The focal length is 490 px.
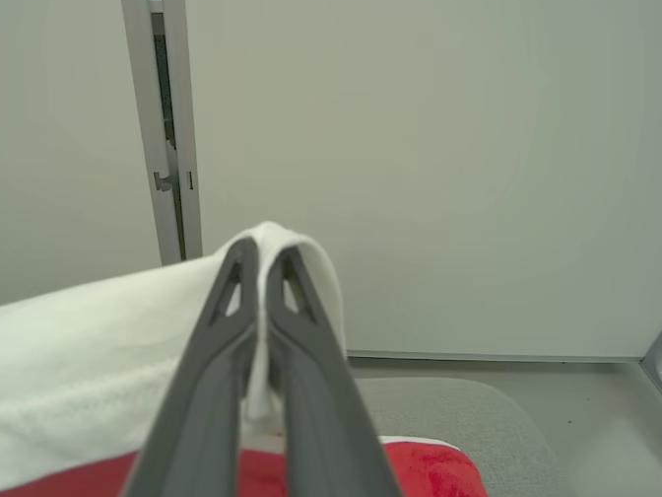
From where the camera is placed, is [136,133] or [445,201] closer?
[136,133]

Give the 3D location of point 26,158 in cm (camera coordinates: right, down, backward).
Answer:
(-49.1, -14.4, -71.0)

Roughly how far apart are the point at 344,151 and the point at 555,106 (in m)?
0.341

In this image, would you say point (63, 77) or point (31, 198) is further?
point (31, 198)

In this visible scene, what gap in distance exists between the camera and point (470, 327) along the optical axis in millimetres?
1116

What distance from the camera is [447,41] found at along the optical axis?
735 millimetres

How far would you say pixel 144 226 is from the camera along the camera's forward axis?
0.829m

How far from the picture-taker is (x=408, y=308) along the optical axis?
1.055 meters

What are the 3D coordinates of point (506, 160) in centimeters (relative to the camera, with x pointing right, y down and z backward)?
(29.3, -15.0, -87.7)

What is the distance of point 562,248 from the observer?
1.020 m

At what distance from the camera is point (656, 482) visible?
107.6 centimetres

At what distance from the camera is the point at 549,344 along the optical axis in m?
1.189

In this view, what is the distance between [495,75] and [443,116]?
0.309 ft

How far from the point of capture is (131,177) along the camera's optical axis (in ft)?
2.522

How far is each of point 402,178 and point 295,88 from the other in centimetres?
25.0

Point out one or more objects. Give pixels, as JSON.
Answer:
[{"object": "white sleeve", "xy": [29, 390]}]

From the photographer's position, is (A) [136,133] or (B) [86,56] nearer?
(B) [86,56]

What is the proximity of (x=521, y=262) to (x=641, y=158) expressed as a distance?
0.269 meters
